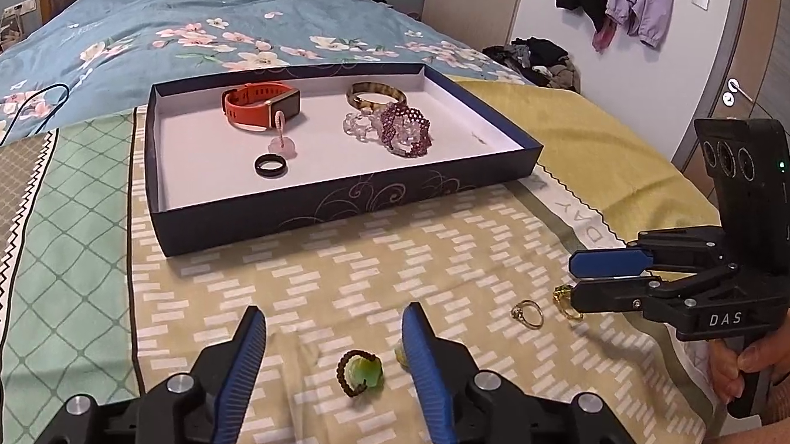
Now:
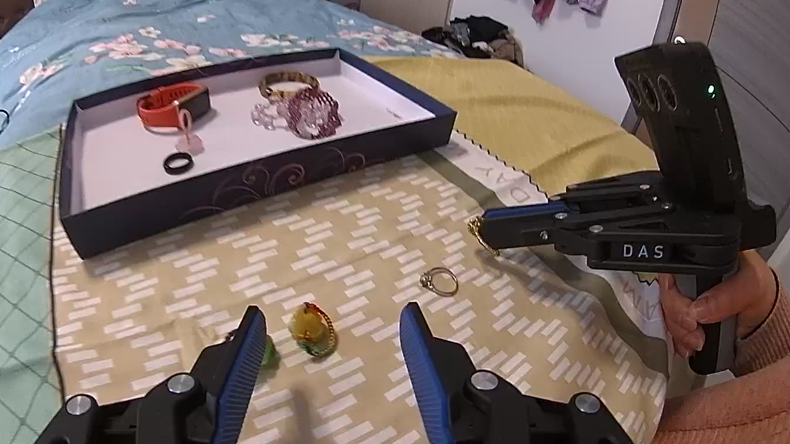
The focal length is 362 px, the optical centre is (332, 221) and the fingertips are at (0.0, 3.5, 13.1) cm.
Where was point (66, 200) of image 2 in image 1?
[153, 192]
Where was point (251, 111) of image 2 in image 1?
[344, 120]
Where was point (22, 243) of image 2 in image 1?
[94, 230]
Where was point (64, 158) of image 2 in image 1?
[148, 145]
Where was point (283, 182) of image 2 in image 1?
[384, 200]
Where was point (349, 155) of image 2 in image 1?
[447, 179]
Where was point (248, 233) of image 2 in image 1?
[349, 249]
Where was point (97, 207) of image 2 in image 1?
[194, 205]
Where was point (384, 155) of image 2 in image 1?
[476, 181]
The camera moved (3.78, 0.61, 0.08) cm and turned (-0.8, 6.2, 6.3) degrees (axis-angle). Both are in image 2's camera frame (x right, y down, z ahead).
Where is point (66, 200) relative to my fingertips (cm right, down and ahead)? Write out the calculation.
In image 1: (153, 192)
Lens distortion: too large to triangulate
Estimated depth ≈ 17.2 cm
Right of the camera ≈ -15.8 cm
Down from the camera ≈ -1.2 cm
Offset = (right, down, depth) - fingertips = (-15.8, -1.2, 17.2) - (0.0, 3.5, 13.1) = (-15.8, -4.7, 4.1) cm
Would the fingertips close on that exact spot? no
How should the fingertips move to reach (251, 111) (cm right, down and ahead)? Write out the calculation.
In image 1: (344, 120)
Lens distortion: too large to triangulate
Estimated depth ≈ 29.7 cm
Right of the camera ≈ -7.0 cm
Down from the camera ≈ -9.5 cm
Offset = (right, down, depth) - fingertips = (-7.0, -9.5, 29.7) - (0.0, 3.5, 13.1) = (-7.0, -13.0, 16.6) cm
Would the fingertips close on that exact spot? no
